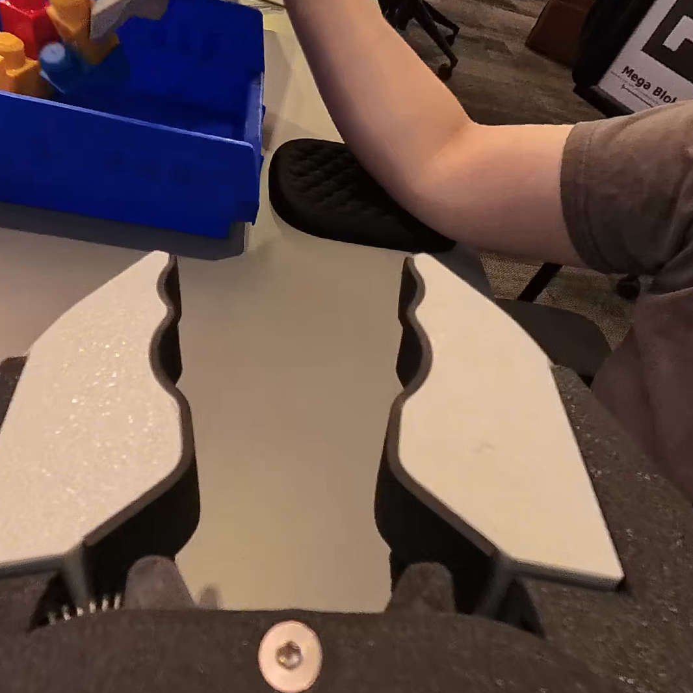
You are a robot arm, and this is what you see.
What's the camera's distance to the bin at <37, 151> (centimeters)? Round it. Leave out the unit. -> 32
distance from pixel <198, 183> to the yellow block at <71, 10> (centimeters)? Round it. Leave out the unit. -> 15
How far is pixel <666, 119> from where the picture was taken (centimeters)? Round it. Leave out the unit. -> 35
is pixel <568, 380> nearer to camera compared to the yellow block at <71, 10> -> yes
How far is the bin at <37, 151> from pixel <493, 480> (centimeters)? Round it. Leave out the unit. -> 36
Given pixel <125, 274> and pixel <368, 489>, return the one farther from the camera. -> pixel <368, 489>
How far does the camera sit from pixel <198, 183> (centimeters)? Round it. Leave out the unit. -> 35
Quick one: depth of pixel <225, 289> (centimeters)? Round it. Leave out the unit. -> 38
